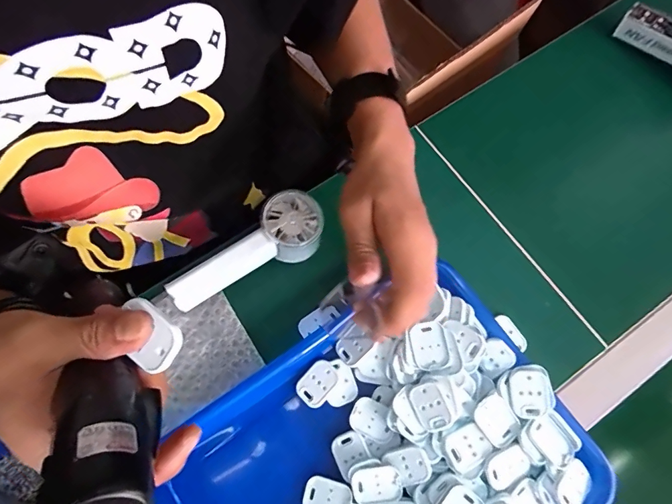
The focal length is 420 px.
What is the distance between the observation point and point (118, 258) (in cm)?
42.1

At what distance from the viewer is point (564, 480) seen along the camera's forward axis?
1.108 ft

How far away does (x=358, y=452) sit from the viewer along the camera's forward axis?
360mm

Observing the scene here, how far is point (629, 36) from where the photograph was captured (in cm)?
49.2

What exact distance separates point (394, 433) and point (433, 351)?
7.9 centimetres

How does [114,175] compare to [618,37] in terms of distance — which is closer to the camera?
[114,175]

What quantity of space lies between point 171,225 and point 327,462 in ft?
0.87

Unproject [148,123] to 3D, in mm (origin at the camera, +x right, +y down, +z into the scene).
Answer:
(-132, -90, 293)

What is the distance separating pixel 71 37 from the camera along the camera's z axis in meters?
0.21

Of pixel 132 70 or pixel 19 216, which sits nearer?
pixel 132 70

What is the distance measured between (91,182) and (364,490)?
32.0 cm

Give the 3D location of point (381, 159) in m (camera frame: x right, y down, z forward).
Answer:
(0.034, -0.070, 0.315)

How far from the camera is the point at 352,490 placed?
34.6 centimetres

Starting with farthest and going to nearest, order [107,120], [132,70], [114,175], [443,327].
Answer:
[443,327] > [114,175] > [107,120] > [132,70]

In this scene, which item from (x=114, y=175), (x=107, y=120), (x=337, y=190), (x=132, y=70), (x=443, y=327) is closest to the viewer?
(x=132, y=70)

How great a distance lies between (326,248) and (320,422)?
18.9cm

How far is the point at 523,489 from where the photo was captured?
0.34 meters

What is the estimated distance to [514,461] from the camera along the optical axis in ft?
1.12

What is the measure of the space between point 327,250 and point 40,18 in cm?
32.5

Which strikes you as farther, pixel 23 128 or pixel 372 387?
pixel 372 387

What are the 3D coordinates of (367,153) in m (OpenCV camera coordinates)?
(0.024, -0.075, 0.317)

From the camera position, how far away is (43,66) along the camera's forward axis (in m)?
0.22

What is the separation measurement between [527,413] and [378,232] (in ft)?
0.68
